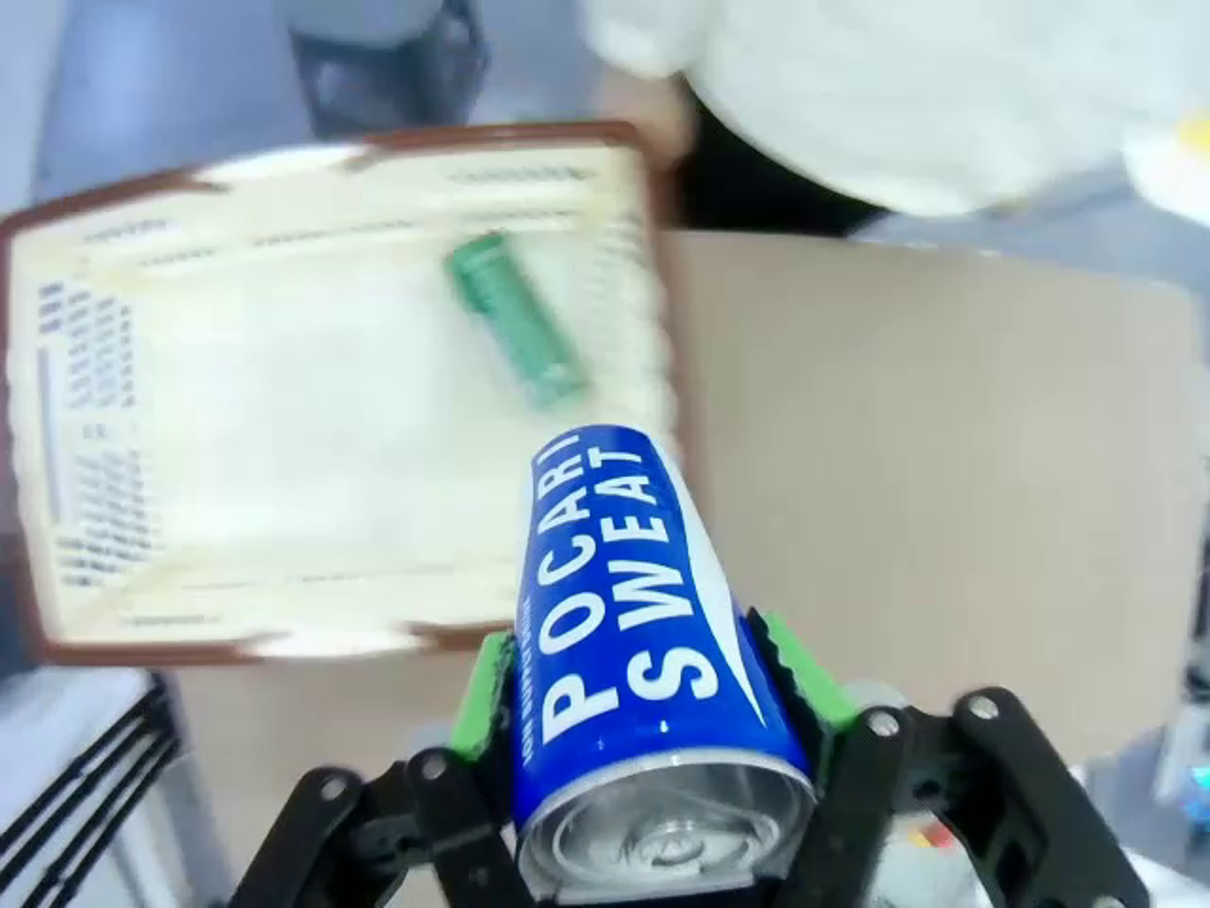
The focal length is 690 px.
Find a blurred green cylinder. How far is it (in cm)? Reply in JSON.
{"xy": [513, 318], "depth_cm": 46.0}
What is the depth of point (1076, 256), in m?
1.347
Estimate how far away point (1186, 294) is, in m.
0.638
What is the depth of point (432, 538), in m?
0.510
